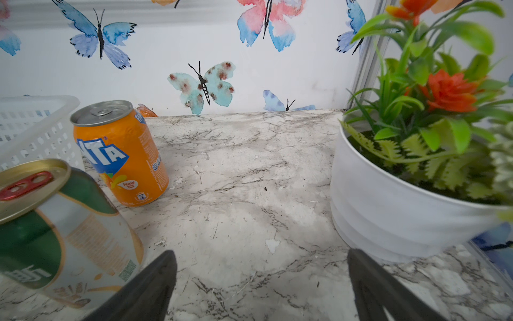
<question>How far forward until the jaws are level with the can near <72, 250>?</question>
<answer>1.8 centimetres</answer>
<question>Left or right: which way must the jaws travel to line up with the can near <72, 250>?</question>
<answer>Left</answer>
